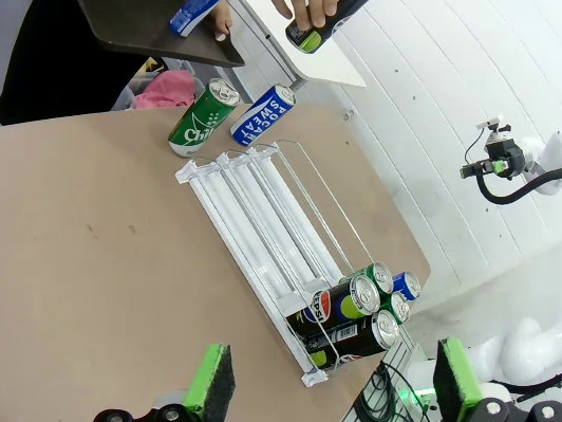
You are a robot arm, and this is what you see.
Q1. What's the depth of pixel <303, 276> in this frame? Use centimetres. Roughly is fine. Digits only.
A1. 64

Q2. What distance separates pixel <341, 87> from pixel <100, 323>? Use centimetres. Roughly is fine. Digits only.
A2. 176

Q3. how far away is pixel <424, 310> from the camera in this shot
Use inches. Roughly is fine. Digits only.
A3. 78

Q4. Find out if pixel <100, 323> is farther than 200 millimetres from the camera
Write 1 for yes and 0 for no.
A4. 1

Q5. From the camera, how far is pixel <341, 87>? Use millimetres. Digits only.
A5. 1887

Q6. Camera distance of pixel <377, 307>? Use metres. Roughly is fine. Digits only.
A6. 0.49

